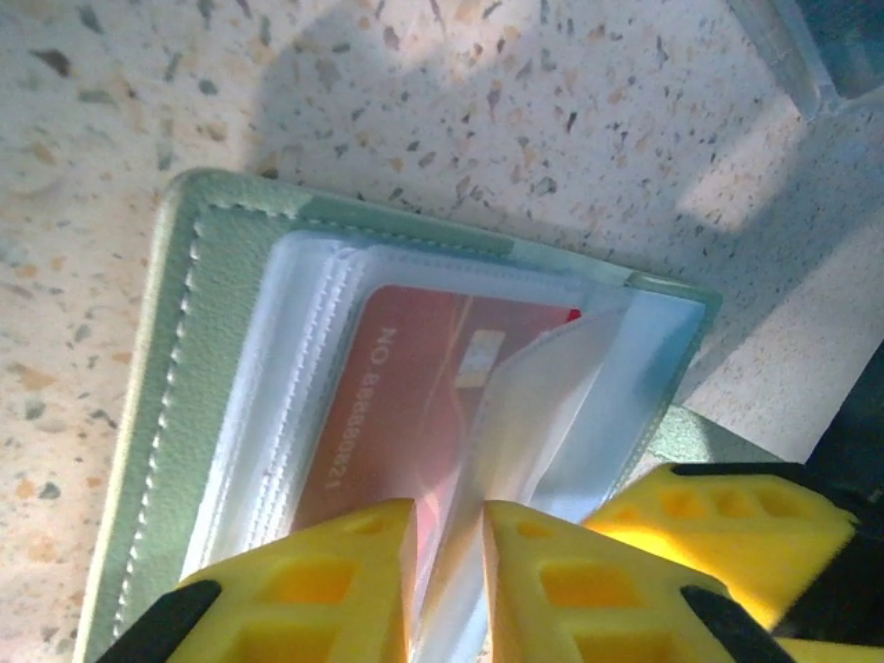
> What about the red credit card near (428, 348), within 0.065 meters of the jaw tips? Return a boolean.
true
